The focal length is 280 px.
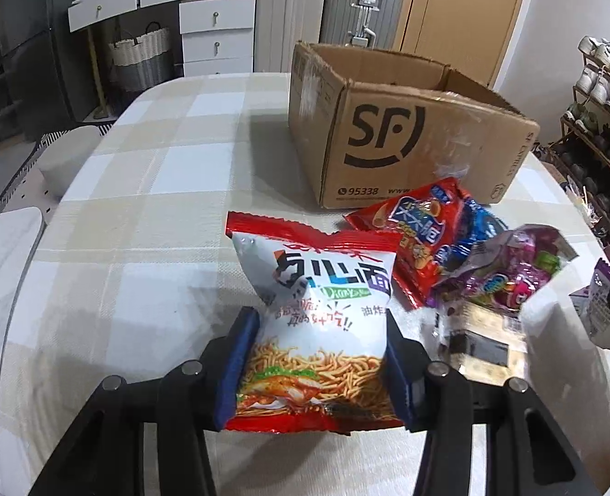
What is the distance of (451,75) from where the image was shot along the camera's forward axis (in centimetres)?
27.4

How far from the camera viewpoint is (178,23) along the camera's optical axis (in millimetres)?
967

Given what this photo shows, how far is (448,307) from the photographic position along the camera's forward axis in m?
0.18

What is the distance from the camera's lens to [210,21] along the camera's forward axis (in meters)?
0.90

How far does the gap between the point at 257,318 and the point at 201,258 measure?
0.325 feet

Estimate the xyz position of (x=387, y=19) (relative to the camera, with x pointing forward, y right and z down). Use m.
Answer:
(0.937, 0.360, -1.031)

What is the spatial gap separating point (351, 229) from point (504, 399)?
0.580ft

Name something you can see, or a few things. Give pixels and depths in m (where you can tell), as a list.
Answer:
- beige-and-white checked tablecloth [149,210]: 0.217 m
- wooden door [461,4]
- woven basket [140,57]: 0.952 m
- silver suitcase [361,9]: 0.902 m
- white suitcase [289,9]: 0.906 m

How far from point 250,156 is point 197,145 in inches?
2.56

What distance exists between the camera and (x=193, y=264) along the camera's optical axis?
19.0 centimetres

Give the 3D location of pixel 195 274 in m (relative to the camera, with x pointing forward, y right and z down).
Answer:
(0.185, -0.075, 0.018)

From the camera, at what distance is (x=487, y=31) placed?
127.2 centimetres

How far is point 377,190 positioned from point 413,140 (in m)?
0.05

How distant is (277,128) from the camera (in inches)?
12.20

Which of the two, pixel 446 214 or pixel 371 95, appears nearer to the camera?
pixel 371 95

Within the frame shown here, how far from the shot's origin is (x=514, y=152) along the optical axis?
0.20m

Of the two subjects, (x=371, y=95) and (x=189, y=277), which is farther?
(x=189, y=277)

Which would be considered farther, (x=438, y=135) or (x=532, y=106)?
(x=532, y=106)
